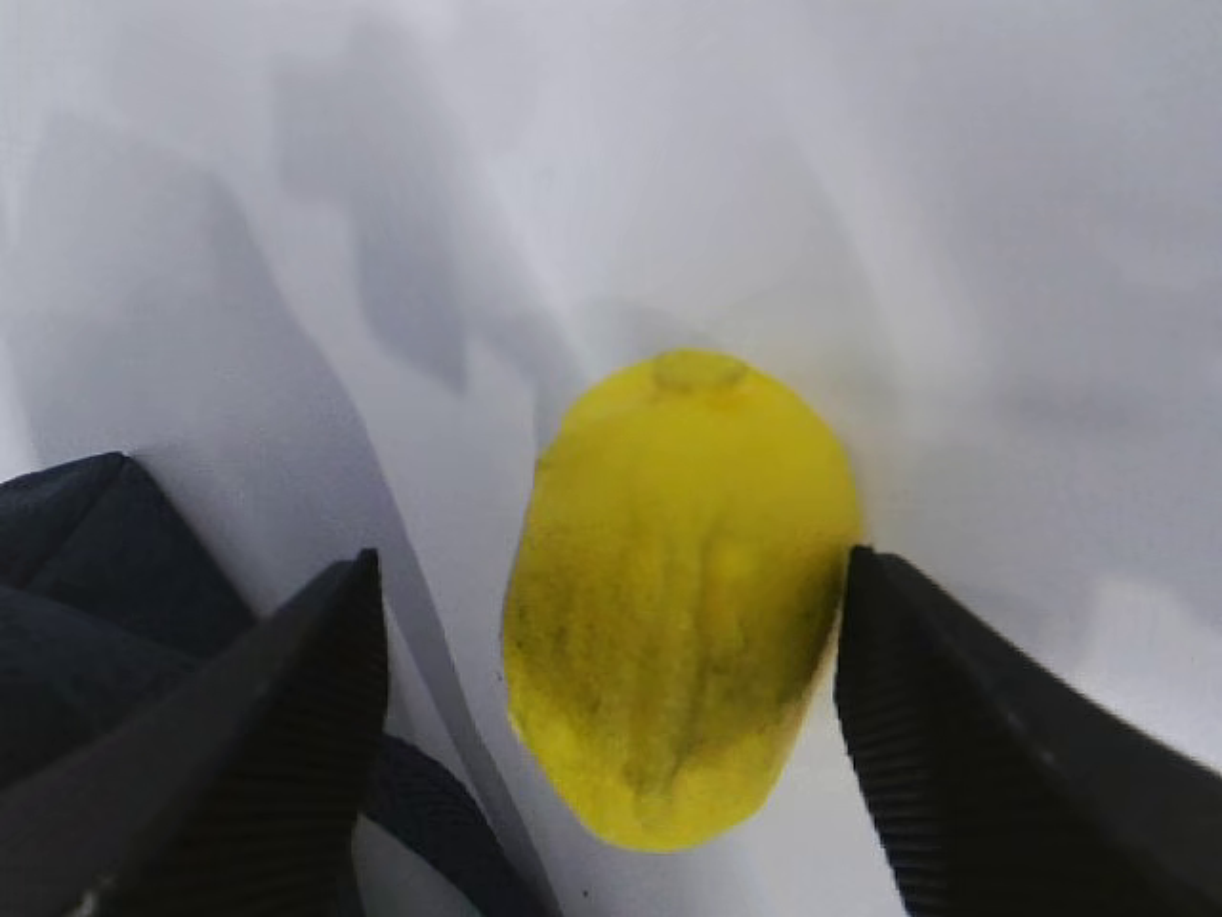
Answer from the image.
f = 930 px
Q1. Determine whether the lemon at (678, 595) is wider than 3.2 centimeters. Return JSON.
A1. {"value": true}

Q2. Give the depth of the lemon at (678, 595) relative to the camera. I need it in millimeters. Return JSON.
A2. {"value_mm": 107}

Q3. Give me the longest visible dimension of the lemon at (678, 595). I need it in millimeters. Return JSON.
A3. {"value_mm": 65}

